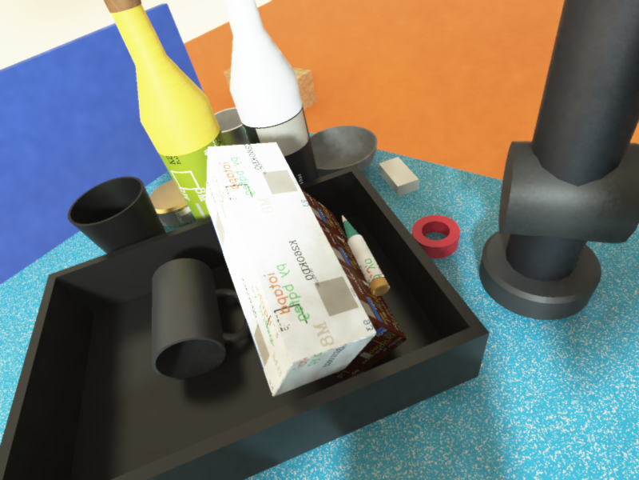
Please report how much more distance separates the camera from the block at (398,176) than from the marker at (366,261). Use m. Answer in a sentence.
The range offset of the block at (398,176) beyond the marker at (366,261) is 0.167m.
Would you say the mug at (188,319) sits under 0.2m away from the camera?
no
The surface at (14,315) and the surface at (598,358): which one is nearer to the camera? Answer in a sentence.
In the comparison between the surface at (14,315) and the surface at (598,358), the closer to the camera is the surface at (598,358).
